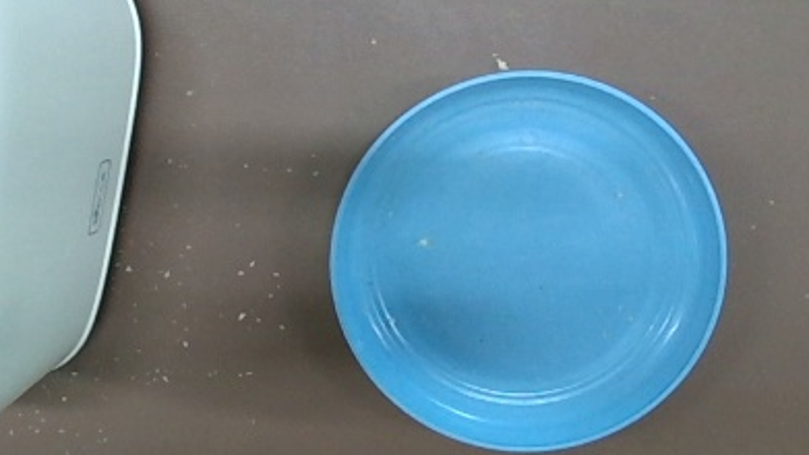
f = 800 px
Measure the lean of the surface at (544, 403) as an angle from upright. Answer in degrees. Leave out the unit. 62
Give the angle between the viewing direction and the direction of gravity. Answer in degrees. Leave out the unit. 13
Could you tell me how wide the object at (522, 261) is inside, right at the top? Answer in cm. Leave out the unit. 19
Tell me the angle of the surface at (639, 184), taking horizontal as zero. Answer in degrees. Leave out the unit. 16
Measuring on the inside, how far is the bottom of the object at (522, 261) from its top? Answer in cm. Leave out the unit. 2
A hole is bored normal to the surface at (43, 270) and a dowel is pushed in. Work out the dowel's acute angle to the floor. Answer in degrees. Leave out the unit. 0
